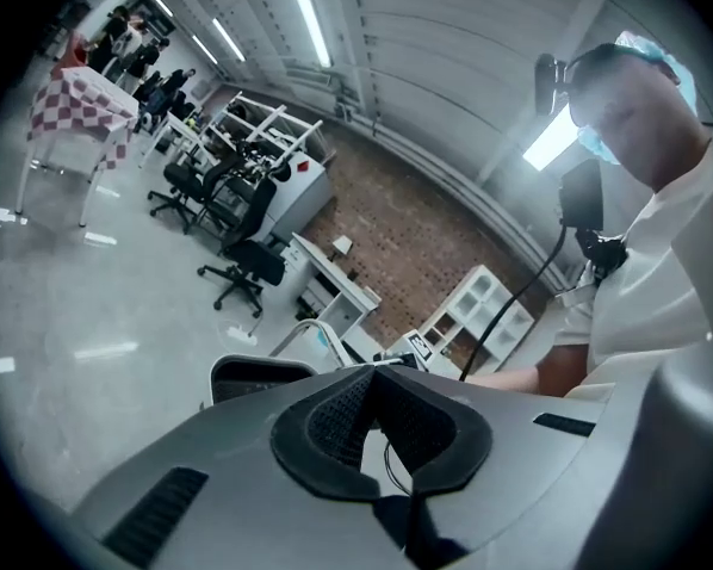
direct distance the point at 278,121–the brick wall seen at 402,242 (m) ... 2.95
direct distance the point at 465,301–the office chair seen at 248,266 (m) ... 2.14
direct distance the point at 500,248–the point at 357,212 (m) ... 2.04
direct distance the point at 440,206–the point at 341,326 (m) ... 2.06
nearer of the brick wall seen at 402,242 and the office chair seen at 248,266 ... office chair
the point at 465,301 distance to camera (m) ... 1.82
the point at 341,326 depth from viewpoint (m) ... 2.25
